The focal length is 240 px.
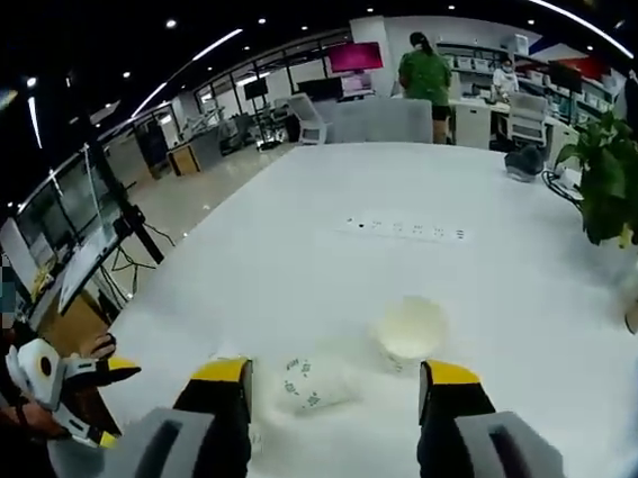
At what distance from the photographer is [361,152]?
0.862 m

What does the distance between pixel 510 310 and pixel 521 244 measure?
0.562 feet

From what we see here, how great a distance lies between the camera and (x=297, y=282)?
1.304 feet

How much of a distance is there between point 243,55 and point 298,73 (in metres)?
1.436

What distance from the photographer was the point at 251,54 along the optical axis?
4.074 metres

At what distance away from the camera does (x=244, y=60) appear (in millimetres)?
4258

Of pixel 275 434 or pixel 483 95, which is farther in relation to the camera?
pixel 483 95

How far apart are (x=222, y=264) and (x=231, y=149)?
4897 mm

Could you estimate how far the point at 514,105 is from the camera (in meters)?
1.542

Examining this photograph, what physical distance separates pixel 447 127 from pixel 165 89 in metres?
6.075

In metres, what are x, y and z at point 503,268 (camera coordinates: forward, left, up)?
(0.309, -0.311, -0.047)

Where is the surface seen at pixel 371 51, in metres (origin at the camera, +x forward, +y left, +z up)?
(2.051, -0.563, 2.194)

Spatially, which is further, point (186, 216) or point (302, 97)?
point (186, 216)

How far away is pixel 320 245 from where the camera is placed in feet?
1.524

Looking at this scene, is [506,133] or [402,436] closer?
[402,436]

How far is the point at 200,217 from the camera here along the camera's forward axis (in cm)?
253.7

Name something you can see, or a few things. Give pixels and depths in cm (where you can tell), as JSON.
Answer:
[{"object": "tipped cup", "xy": [311, 382], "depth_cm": 20.2}, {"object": "potted plant", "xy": [626, 190]}, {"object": "upright cup", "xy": [412, 328], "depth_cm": 20.5}]

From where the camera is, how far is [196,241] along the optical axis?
600 millimetres
